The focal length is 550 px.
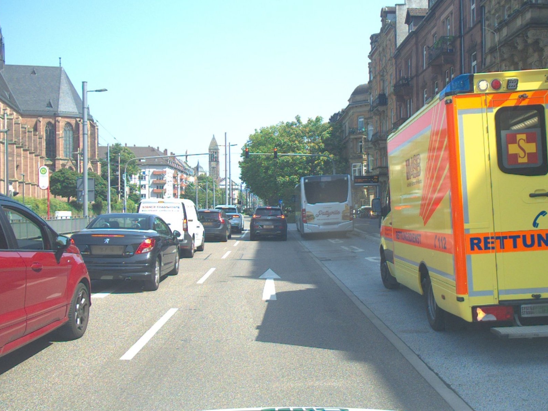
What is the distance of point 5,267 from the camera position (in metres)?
4.58

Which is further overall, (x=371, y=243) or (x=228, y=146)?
(x=228, y=146)

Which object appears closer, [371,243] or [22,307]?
[22,307]

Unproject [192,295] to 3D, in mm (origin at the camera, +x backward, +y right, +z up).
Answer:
(-9707, -1433, -1503)

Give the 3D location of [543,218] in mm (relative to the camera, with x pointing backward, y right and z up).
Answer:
(-5599, 2730, -124)

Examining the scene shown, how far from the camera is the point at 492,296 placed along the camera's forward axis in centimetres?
551

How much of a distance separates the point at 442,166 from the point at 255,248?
632 inches

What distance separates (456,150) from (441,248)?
1.09 metres

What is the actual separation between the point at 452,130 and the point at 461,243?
109 centimetres

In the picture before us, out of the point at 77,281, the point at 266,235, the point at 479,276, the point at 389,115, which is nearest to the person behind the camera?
the point at 479,276

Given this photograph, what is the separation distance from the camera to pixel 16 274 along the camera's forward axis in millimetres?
4690

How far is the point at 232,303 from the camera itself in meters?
9.02

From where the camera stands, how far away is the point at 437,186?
20.0ft

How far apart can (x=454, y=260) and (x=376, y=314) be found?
99.8 inches

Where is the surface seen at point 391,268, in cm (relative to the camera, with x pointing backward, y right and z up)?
(-1019, 217, -111)

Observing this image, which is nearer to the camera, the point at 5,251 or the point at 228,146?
the point at 5,251

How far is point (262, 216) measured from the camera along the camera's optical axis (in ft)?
87.9

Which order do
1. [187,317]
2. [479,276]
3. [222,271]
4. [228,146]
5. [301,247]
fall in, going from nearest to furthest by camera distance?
[479,276] → [187,317] → [222,271] → [301,247] → [228,146]

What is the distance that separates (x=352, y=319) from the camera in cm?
778

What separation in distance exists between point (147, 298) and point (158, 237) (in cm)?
128

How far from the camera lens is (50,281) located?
5.50m

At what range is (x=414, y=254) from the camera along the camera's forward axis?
7665 millimetres

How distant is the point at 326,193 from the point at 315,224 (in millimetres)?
1555
